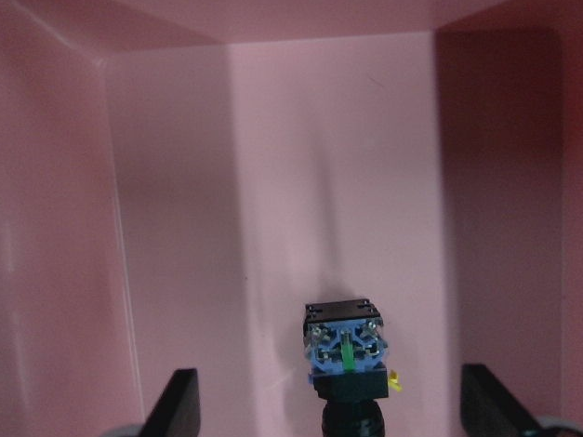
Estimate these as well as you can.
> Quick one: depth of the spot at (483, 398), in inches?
5.0 in
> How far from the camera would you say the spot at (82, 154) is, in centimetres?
18.9 cm
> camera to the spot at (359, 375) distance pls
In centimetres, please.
19.3 cm
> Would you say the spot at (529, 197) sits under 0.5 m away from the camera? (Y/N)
Y
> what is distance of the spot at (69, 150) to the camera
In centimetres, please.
18.0 cm
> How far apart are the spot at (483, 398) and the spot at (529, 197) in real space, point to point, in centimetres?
12.7 cm
